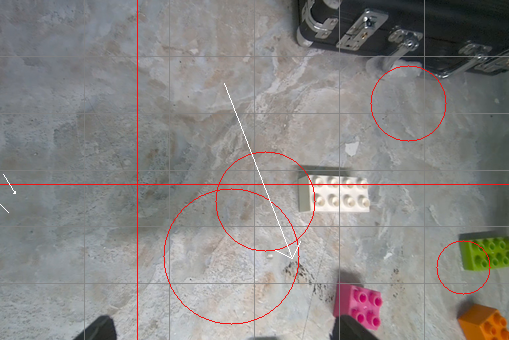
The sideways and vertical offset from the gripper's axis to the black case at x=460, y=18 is 0.225 m to the right and 0.135 m up.
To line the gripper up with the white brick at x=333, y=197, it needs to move 0.101 m to the right.
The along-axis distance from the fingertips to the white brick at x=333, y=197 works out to 0.121 m.
